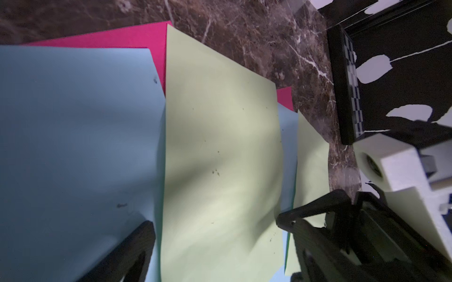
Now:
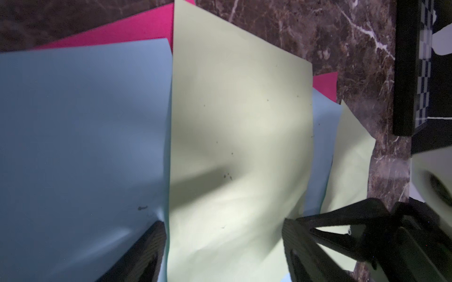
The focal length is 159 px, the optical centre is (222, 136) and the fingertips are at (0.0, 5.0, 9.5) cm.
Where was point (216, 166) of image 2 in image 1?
[205, 162]
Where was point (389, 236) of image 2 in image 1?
[354, 220]
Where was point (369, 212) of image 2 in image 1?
[335, 200]
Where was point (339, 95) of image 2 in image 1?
[295, 108]
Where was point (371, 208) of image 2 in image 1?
[337, 196]
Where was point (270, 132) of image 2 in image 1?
[248, 136]
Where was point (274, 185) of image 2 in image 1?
[255, 182]
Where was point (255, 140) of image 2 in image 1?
[236, 141]
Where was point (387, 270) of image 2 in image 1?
[357, 252]
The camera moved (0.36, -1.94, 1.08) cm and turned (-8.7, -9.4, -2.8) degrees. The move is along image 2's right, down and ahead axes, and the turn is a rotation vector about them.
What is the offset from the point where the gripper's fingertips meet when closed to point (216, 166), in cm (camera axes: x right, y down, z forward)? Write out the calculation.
Same point in image 1: (205, 162)
Lens distortion: small
Corrected for the turn = (205, 162) rotated by (8.7, 9.4, 2.8) degrees = (231, 137)
Parallax in y = 137 - 166 = -29 px
Pixels from centre = 137 - 136 = 1 px
Depth = (focal length * move down - pixels from centre * move ahead) / parallax = (159 * (-1.94) - 1 * 1.08) / (-29) = (-308.46 - 1.08) / (-29) = -309.54 / (-29) = 10.7 cm
Right of the camera = (x - centre x) * depth / focal length = (216 - 222) * 10.7 / 159 = -0.4 cm
Down from the camera = (y - centre y) * depth / focal length = (166 - 136) * 10.7 / 159 = 2.0 cm
Offset = (right, down, depth) - fingertips = (-0.4, 2.0, 10.7) - (0.0, 5.0, 9.5) = (-0.4, -3.0, 1.2) cm
Would the fingertips close on that exact spot? no
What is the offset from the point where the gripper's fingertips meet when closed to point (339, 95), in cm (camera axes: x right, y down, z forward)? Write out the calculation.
Same point in image 1: (295, 108)
Lens distortion: small
Corrected for the turn = (295, 108) rotated by (8.7, 9.4, 2.8) degrees = (336, 83)
Parallax in y = 83 - 95 = -12 px
Pixels from centre = 83 - 136 = -53 px
Depth = (focal length * move down - pixels from centre * move ahead) / parallax = (159 * (-1.94) - (-53) * 1.08) / (-12) = (-308.46 - (-57.24)) / (-12) = -251.22 / (-12) = 20.9 cm
Right of the camera ~ 15.5 cm
Down from the camera ~ -5.1 cm
Offset = (right, down, depth) - fingertips = (15.5, -5.1, 20.9) - (0.0, 5.0, 9.5) = (15.5, -10.1, 11.4) cm
Would the fingertips close on that exact spot? no
